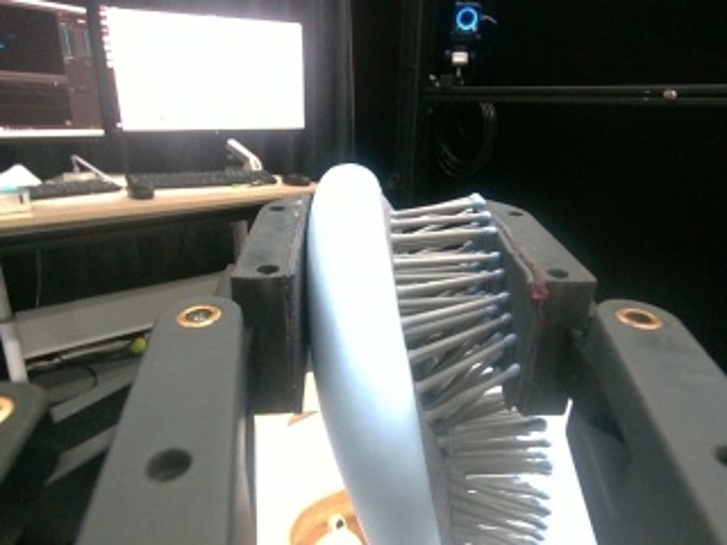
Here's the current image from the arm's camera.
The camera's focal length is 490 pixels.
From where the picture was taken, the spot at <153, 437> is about 6 cm away.
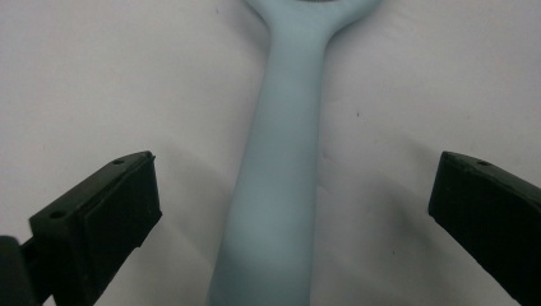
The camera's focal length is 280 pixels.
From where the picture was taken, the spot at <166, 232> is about 10 cm away.
